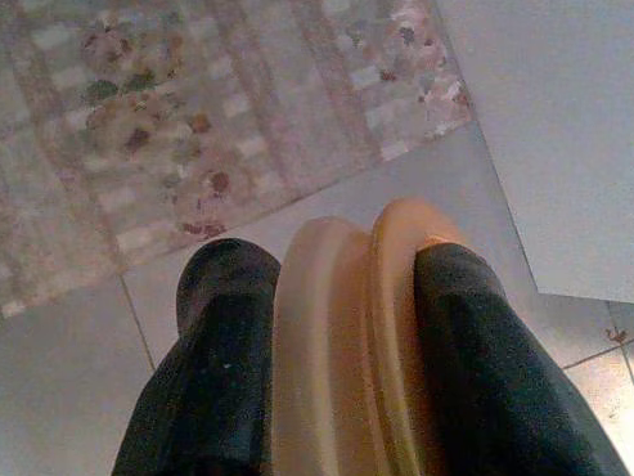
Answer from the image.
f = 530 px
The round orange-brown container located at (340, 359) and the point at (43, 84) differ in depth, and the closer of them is the round orange-brown container located at (340, 359).
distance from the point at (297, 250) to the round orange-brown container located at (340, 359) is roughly 0.025 metres
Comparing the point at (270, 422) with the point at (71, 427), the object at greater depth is the point at (71, 427).
